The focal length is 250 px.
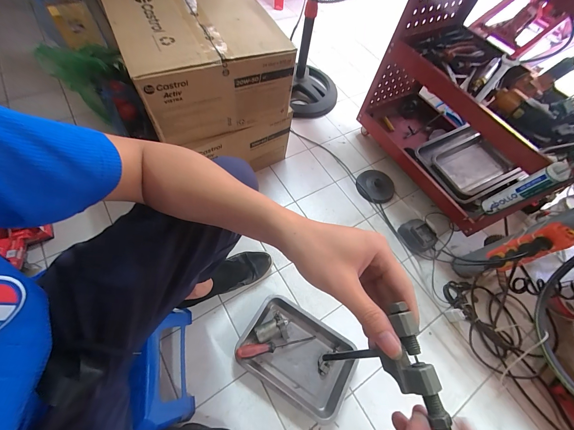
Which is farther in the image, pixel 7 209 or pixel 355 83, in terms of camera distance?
pixel 355 83

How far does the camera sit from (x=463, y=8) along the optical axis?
84.2 cm

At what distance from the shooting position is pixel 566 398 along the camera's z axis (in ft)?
2.309

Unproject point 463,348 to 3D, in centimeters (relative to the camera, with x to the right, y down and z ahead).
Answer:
(54.9, 41.7, 78.1)

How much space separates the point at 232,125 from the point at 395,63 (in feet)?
2.117

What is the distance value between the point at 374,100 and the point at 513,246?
72.9 cm

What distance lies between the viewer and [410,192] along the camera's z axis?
1.038 meters

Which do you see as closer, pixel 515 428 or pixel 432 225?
pixel 515 428

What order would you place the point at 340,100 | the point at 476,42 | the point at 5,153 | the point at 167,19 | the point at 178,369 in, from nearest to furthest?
the point at 5,153 → the point at 167,19 → the point at 178,369 → the point at 476,42 → the point at 340,100

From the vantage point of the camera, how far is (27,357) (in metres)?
0.227

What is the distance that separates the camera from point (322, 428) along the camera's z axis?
25.80 inches

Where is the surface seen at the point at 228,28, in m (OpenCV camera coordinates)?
(-0.157, -0.500, 0.672)

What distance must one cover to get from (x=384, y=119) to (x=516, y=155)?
48.5cm

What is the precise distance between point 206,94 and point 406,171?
83.0cm

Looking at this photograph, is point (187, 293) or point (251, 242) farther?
point (251, 242)

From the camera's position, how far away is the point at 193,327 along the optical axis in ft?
2.363

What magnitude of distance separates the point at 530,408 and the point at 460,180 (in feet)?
2.387

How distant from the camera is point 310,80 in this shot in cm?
117.6

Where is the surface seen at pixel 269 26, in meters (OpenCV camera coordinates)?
(-0.045, -0.487, 0.648)

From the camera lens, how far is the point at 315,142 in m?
1.093

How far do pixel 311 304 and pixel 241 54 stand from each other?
0.707 m

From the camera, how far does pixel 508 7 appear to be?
134.7 cm

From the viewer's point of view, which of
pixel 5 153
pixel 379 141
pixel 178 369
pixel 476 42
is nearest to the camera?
pixel 5 153
